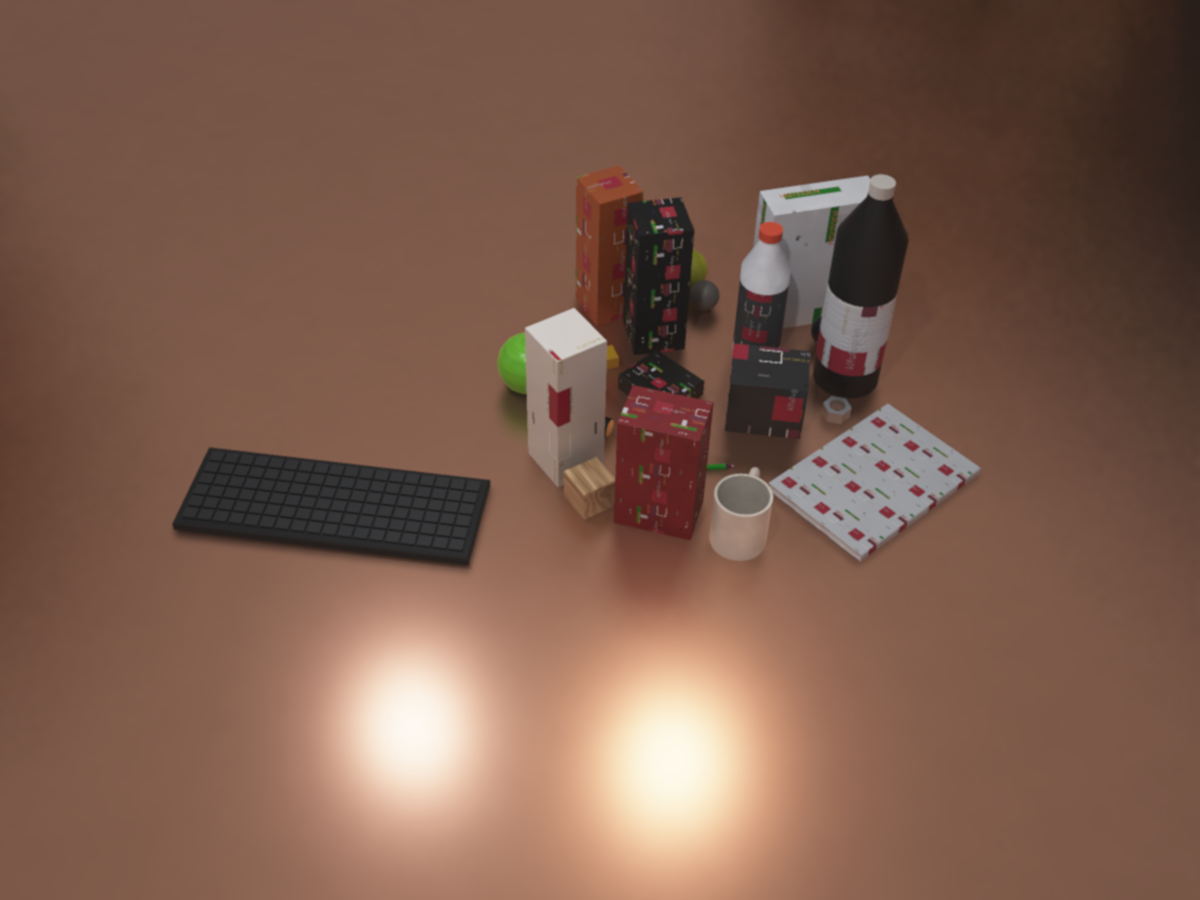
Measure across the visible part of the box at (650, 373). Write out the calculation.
Real size ≈ 9.6 cm
Opposite edges: (622, 372), (695, 375)
Apparent size = √((695 - 622)² + (375 - 372)²) = 73 px
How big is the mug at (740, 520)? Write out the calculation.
Real size ≈ 10.2 cm
Opposite edges: (736, 560), (745, 474)
Apparent size = √((745 - 736)² + (560 - 474)²) = 86 px
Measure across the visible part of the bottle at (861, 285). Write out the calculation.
Real size ≈ 8.6 cm
Opposite edges: (828, 279), (896, 293)
Apparent size = √((896 - 828)² + (293 - 279)²) = 69 px
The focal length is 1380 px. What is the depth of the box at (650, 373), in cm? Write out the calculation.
Depth = focal length × real size / apparent size = 1380 × 9.6 / 73 = 181.5 cm
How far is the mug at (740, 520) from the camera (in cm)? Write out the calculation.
Depth = focal length × real size / apparent size = 1380 × 10.2 / 86 = 163.7 cm
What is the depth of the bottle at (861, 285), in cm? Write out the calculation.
Depth = focal length × real size / apparent size = 1380 × 8.6 / 69 = 172.0 cm
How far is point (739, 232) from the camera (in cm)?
208.5
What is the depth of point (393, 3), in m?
2.56
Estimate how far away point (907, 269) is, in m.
2.03
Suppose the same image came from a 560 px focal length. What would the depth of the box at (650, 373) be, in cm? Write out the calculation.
Depth = focal length × real size / apparent size = 560 × 9.6 / 73 = 73.6 cm
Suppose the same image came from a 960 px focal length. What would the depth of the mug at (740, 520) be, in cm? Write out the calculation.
Depth = focal length × real size / apparent size = 960 × 10.2 / 86 = 113.9 cm
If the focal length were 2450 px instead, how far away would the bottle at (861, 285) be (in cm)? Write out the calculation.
Depth = focal length × real size / apparent size = 2450 × 8.6 / 69 = 305.4 cm
